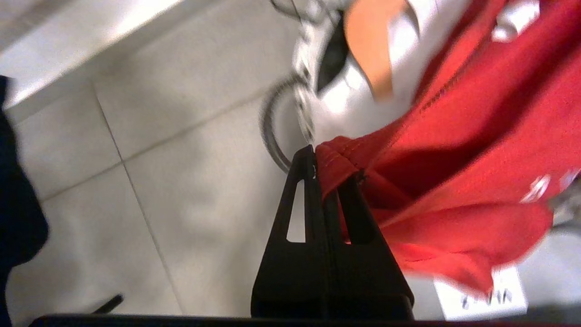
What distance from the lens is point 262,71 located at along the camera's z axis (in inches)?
25.85

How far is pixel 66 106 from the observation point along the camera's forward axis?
794mm

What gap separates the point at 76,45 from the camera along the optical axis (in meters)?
0.664

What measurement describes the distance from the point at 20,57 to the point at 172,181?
40.6 centimetres

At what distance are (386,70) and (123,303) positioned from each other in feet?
3.029

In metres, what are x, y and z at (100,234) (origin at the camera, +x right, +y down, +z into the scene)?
(-0.533, 0.190, 0.834)

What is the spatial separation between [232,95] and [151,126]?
0.778 feet

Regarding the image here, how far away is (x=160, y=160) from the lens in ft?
2.475

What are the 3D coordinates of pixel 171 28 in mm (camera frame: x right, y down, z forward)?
(-277, -330, 696)

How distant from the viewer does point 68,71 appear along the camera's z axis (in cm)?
72.5

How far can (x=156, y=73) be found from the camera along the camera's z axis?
2.359ft

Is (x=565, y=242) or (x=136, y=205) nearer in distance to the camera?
(x=565, y=242)

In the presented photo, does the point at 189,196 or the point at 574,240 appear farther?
the point at 189,196

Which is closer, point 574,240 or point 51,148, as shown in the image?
point 574,240

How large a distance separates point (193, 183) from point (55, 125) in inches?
17.50

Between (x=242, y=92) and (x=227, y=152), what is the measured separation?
145mm

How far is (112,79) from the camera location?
75.3 cm

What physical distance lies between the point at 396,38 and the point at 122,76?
69.8cm

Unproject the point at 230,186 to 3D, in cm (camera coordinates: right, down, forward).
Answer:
(-14.0, 4.7, 71.0)

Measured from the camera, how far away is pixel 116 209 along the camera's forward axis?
2.659ft

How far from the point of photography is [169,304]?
793mm
